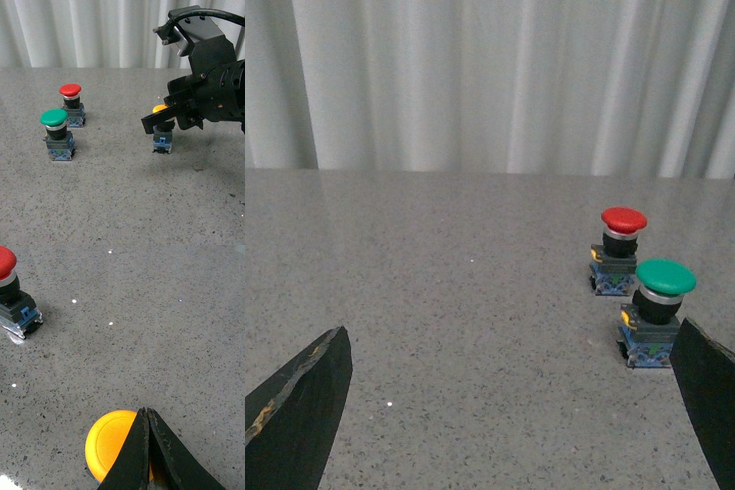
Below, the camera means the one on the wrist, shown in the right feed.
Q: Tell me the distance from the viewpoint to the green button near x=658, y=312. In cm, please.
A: The depth is 27.7 centimetres.
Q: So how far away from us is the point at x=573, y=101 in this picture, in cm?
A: The depth is 64.9 centimetres.
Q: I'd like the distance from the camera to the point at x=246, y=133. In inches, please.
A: The camera is 25.5 inches from the point at x=246, y=133.
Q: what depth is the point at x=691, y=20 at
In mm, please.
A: Roughly 594 millimetres from the viewpoint.
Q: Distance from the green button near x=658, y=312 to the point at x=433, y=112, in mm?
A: 488 millimetres or so.
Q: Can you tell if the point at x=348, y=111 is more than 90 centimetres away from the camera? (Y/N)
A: N
